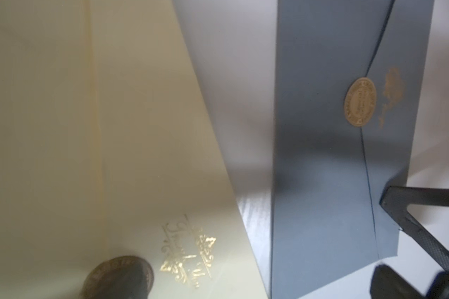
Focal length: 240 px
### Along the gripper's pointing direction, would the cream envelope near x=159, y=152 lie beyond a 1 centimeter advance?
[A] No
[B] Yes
B

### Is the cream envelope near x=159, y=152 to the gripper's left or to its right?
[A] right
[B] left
B

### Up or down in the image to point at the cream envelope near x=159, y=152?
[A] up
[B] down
A

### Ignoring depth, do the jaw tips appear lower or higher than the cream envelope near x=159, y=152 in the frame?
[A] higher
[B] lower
B

